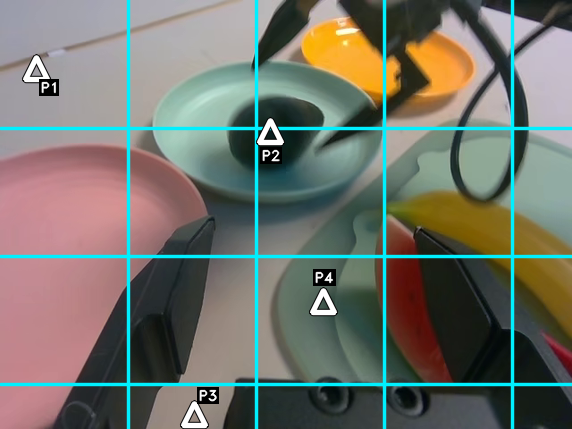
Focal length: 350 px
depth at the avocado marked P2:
24.6 centimeters
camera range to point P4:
19.9 centimeters
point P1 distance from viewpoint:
37.2 centimeters
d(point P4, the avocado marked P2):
12.1 centimeters
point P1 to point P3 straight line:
39.6 centimeters
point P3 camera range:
16.1 centimeters
